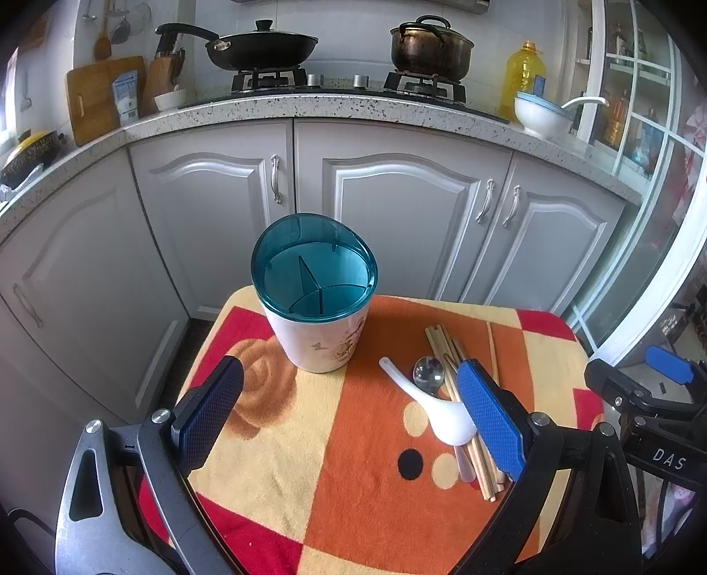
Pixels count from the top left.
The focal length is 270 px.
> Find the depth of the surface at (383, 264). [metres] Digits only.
0.661
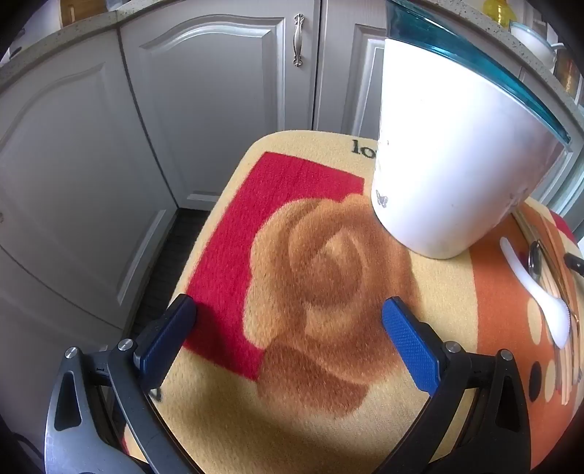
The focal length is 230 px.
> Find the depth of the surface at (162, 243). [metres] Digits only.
0.670
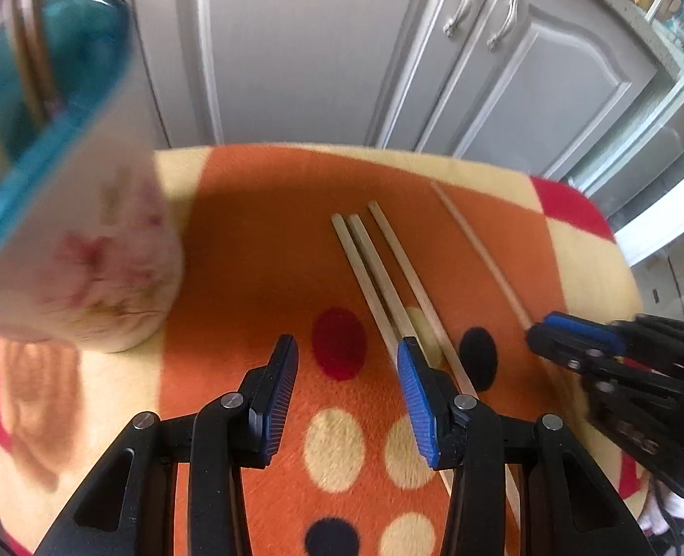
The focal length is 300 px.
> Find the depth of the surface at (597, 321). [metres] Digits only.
0.180
